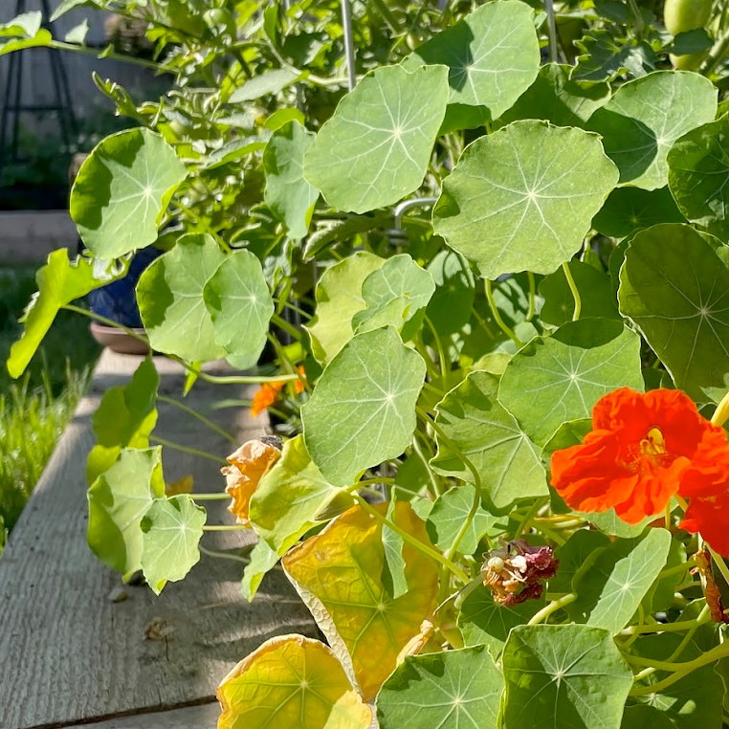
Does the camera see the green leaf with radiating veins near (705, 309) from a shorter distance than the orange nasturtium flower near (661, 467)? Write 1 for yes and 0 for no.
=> 0
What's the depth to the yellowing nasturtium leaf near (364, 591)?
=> Estimated at 69.0 cm.
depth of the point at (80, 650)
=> I'd say 81.7 cm.
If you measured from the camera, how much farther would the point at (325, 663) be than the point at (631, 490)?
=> 12.9 cm more distance.
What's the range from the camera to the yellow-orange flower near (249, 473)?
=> 76.4 cm or so.
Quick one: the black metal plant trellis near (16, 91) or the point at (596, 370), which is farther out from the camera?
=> The more distant is the black metal plant trellis near (16, 91).
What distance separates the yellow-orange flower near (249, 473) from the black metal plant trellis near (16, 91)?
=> Around 388.1 cm.
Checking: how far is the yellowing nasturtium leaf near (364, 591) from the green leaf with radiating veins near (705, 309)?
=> ~20.1 cm
